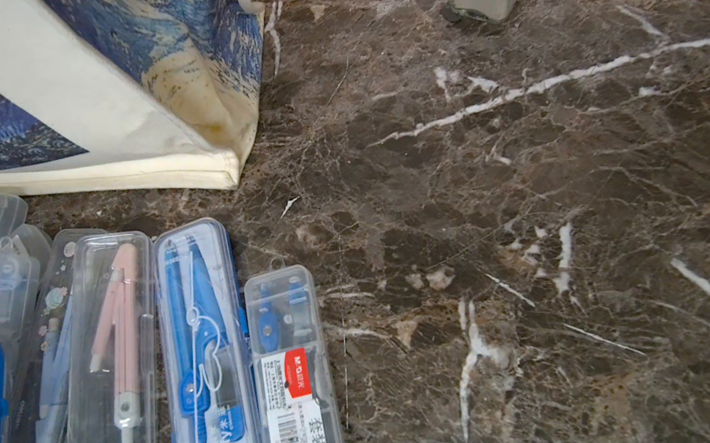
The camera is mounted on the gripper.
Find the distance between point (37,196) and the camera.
30.2 centimeters.

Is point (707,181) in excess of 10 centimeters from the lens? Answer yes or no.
Yes.

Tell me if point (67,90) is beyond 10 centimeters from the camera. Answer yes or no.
Yes.

